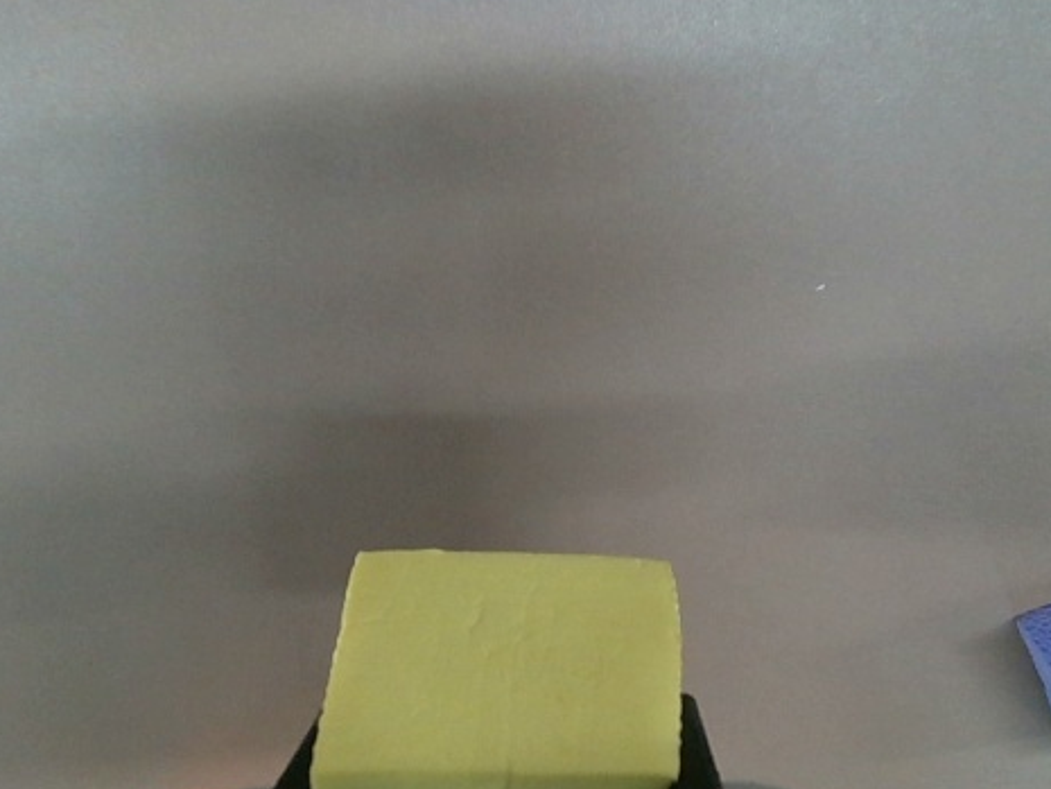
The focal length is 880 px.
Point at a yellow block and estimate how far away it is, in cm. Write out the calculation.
Location: (496, 760)
Endpoints: (315, 751), (676, 751)
Span in the image = 676 - 315 = 361 px
Actual span ≈ 5.0 cm
Distance from the camera = focal length * actual span / span in the image = 880 * 5.0 / 361 = 12.2 cm
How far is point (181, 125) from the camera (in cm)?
27.1
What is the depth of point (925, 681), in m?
0.331
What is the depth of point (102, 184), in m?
0.279
